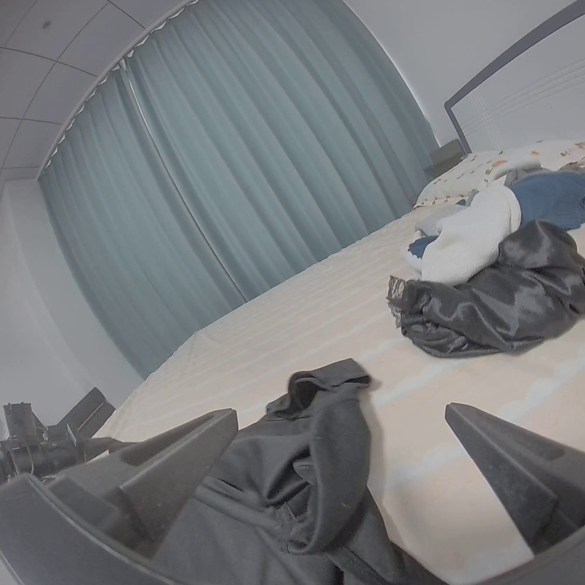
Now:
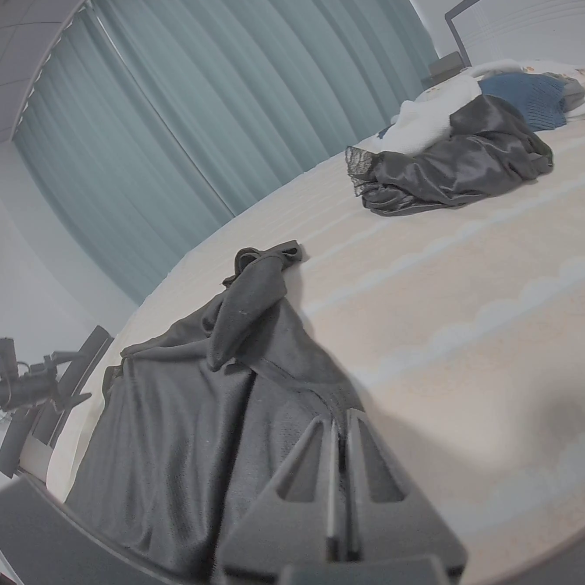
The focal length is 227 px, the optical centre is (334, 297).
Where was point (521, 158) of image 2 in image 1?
[581, 297]
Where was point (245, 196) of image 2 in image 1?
[257, 280]
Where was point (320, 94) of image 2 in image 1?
[332, 185]
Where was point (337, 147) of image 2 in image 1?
[348, 238]
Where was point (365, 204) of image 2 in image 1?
[406, 335]
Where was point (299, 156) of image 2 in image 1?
[312, 245]
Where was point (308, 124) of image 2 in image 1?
[321, 214]
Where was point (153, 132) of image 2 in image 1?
[172, 208]
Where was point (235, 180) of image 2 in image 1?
[248, 264]
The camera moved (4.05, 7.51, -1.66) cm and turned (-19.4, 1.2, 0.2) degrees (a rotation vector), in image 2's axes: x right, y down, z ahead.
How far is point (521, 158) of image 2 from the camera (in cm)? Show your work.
In image 1: (581, 297)
Lens distortion: too large to triangulate
Depth by eye ≈ 14.2 cm
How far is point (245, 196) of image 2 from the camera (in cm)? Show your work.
In image 1: (257, 280)
Lens distortion: too large to triangulate
Depth by eye ≈ 145.3 cm
